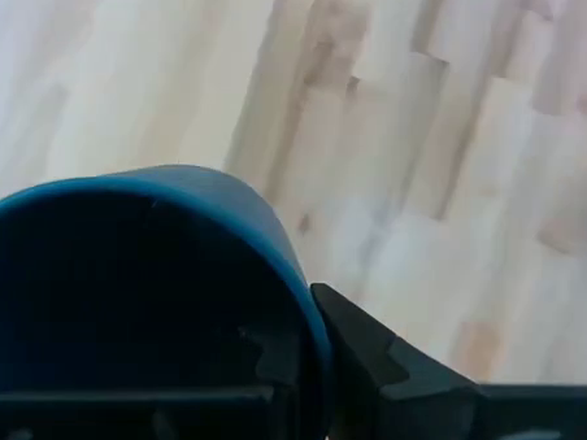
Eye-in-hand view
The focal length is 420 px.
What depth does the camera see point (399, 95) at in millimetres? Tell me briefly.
Roughly 427 mm.
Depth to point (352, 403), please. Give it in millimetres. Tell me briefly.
That's 68 mm.
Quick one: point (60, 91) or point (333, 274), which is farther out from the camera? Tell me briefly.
That's point (333, 274).
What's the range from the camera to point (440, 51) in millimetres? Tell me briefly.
Depth: 431 mm.
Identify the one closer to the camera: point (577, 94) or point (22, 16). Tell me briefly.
Closer: point (22, 16)
